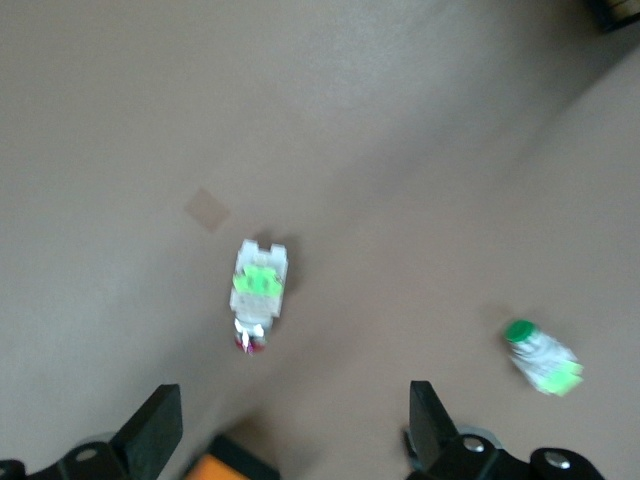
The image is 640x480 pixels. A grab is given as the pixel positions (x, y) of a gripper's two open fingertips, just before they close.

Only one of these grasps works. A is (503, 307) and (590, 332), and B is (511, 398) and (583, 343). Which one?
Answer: B

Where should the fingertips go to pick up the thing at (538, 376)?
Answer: [[505, 370], [563, 331]]

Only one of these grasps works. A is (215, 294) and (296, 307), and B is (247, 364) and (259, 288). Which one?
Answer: A

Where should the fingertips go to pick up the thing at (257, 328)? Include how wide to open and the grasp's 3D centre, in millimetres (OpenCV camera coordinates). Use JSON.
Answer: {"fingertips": [[221, 289], [293, 299]], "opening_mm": 58, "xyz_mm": [-53, 41, 313]}

